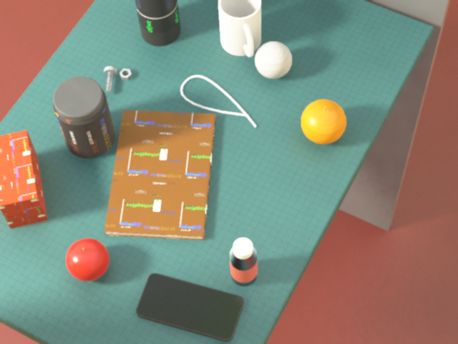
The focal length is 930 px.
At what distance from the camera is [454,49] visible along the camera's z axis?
280.7 cm

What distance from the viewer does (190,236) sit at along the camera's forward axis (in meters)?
1.531

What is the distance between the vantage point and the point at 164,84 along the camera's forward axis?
1.694 m

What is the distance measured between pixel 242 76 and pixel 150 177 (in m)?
0.269

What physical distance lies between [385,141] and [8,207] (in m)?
0.991

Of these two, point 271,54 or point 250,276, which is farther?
point 271,54

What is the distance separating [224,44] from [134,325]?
0.559m

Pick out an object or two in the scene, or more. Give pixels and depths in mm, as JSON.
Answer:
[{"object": "mug", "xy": [240, 29], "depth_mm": 1654}, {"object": "box", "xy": [20, 181], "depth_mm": 1507}]

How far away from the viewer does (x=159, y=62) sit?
1.719 meters

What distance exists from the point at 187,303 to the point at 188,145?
0.291 meters

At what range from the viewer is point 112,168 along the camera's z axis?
160.8 cm

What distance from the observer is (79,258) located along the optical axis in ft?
4.780

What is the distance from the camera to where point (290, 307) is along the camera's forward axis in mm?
2409

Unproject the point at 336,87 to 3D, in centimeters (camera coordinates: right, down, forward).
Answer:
(19.5, -15.2, 167.8)

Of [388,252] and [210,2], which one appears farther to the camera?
[388,252]

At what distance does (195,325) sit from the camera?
145.1 centimetres

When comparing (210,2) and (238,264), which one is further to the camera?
(210,2)

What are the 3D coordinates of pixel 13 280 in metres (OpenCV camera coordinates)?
(-0.350, 0.177, 1.509)
